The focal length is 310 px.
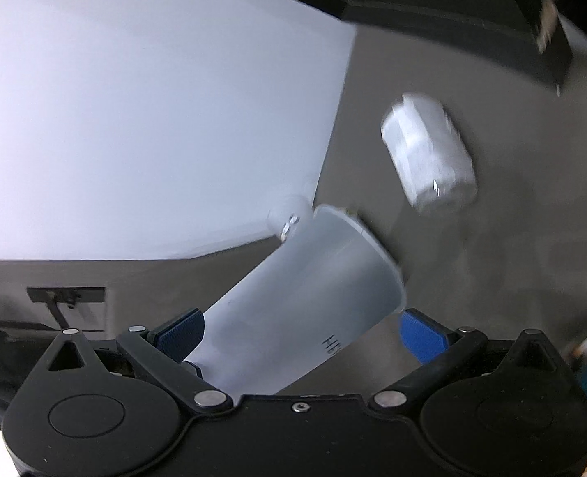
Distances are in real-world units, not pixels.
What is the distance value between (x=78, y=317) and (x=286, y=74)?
71.4 cm

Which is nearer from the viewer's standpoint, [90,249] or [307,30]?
[307,30]

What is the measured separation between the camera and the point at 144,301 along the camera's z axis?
0.46m

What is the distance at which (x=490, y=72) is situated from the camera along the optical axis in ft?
0.69

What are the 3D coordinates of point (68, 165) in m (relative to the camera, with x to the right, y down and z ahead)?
(-0.361, -0.118, 0.384)

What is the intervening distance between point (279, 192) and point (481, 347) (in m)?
0.52

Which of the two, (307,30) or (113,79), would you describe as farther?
(307,30)

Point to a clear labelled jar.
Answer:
(428,158)

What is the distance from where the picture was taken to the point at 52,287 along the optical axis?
511 millimetres

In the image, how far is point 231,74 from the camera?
1.300 ft

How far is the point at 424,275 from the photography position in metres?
0.32

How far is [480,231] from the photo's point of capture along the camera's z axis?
9.66 inches

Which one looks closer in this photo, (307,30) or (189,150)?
(307,30)

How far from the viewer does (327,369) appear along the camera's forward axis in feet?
1.25

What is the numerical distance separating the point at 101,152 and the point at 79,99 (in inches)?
3.76

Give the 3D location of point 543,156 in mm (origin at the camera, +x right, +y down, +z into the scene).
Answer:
(199, -66, 177)

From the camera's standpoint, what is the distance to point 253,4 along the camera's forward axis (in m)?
0.33

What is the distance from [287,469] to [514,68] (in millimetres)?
299
